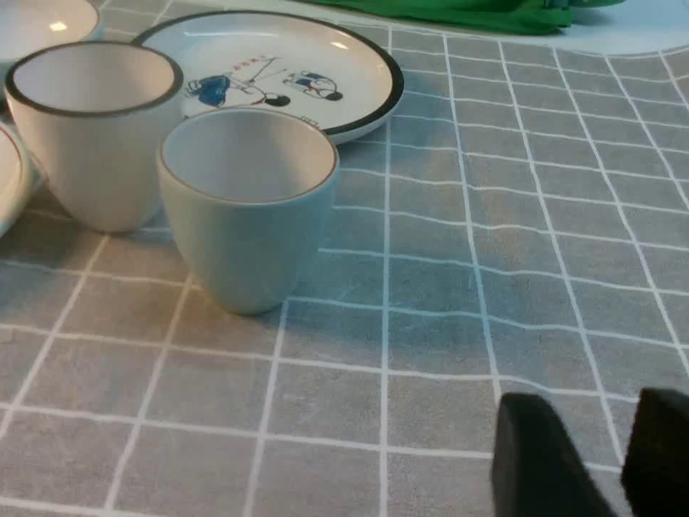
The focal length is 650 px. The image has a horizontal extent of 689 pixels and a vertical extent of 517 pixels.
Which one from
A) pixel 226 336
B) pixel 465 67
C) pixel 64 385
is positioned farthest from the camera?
pixel 465 67

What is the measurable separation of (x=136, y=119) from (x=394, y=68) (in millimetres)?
230

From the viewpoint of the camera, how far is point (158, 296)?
0.305 meters

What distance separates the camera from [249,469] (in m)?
0.245

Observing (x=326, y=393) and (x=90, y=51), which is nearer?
(x=326, y=393)

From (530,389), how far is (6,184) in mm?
272

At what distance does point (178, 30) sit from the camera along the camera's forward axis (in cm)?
47.9

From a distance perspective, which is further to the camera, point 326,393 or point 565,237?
point 565,237

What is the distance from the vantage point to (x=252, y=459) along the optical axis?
248mm

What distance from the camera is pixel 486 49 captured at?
1.820ft

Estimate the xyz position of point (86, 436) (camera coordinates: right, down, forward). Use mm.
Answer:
(-98, 68, 249)

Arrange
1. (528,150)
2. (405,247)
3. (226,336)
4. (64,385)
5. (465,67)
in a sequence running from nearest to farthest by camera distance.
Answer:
(64,385) < (226,336) < (405,247) < (528,150) < (465,67)

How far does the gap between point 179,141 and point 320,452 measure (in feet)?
0.462

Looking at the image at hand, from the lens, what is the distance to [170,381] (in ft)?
0.889

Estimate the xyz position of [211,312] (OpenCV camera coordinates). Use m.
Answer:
(-0.062, 0.025, 0.302)

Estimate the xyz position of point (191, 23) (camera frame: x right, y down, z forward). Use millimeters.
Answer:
(-113, -173, 487)

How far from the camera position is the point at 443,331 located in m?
0.308

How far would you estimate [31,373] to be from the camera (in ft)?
0.875

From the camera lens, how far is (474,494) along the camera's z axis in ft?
0.810

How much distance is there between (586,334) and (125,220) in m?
0.235

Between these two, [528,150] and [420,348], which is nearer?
[420,348]

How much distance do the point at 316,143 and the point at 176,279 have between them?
3.75 inches

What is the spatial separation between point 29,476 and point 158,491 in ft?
0.151
